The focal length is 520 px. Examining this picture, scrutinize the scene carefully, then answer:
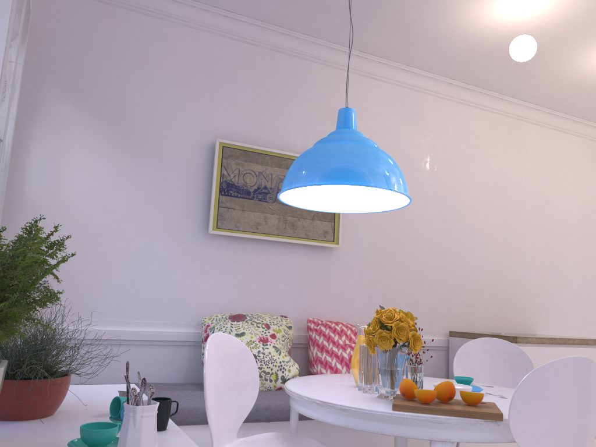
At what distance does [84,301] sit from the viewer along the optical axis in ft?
9.75

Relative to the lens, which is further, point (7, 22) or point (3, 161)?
point (3, 161)

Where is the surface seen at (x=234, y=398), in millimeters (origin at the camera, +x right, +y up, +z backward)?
(-246, -684, -2012)

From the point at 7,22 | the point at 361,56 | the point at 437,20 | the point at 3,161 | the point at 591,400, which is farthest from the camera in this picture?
the point at 361,56

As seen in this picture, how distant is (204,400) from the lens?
254cm

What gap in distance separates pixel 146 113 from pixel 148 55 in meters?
0.39

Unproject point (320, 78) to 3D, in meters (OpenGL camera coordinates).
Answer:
(0.17, 1.09, -3.87)

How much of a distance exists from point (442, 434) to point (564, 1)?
286 cm

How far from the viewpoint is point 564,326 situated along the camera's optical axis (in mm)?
4687

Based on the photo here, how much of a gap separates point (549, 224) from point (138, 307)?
3.72 meters

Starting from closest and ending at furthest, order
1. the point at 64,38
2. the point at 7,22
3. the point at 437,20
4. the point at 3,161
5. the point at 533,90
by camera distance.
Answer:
the point at 7,22
the point at 3,161
the point at 64,38
the point at 437,20
the point at 533,90

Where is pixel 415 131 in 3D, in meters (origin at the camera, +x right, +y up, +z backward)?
(0.96, 0.75, -4.21)

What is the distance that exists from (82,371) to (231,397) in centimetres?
134

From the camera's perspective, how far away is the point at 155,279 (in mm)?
3160

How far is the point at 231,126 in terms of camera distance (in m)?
3.51

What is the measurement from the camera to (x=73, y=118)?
307 cm

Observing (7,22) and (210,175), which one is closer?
(7,22)

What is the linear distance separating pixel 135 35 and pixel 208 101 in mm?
603

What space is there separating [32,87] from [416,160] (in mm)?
2779

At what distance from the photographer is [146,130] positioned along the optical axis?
325 centimetres

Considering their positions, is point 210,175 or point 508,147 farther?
point 508,147

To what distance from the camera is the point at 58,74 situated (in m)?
3.07

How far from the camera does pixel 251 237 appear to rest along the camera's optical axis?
3.40 metres
